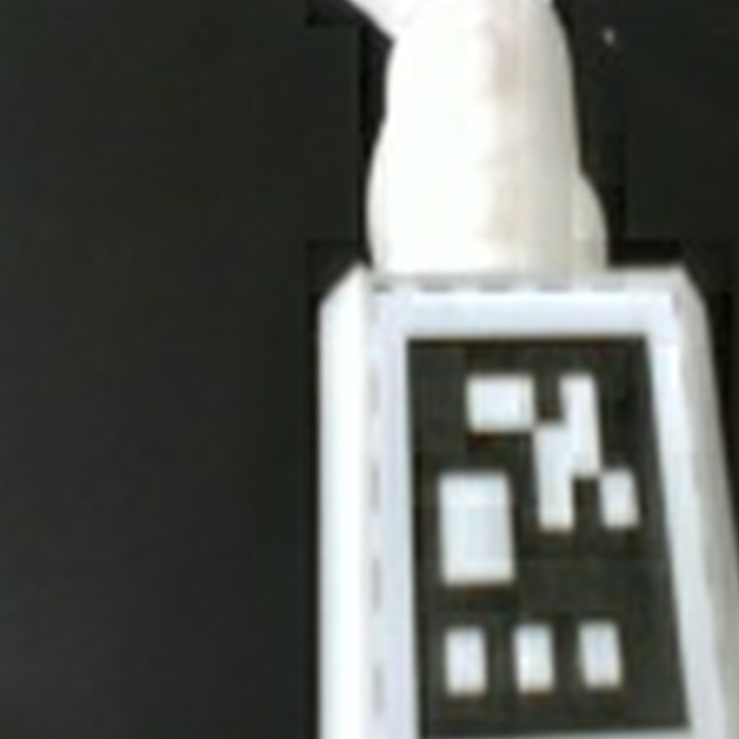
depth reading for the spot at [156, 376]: 138 mm
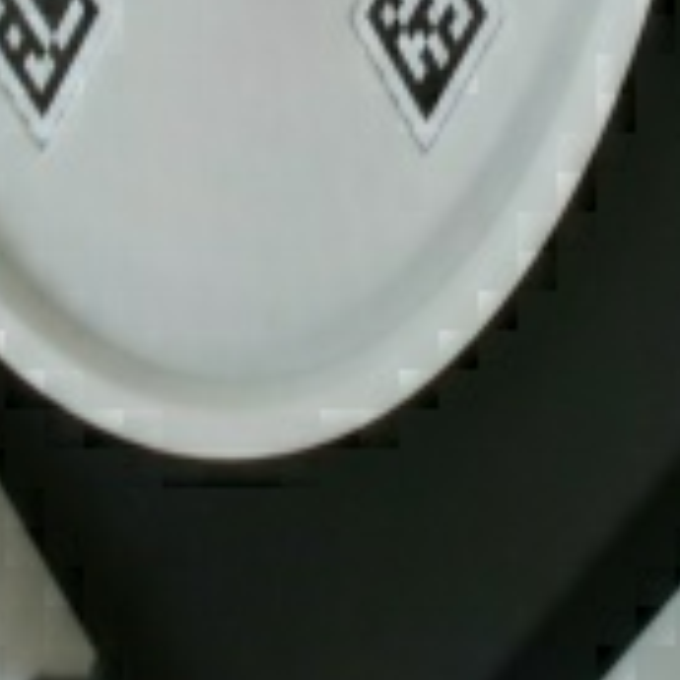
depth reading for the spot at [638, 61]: 182 mm
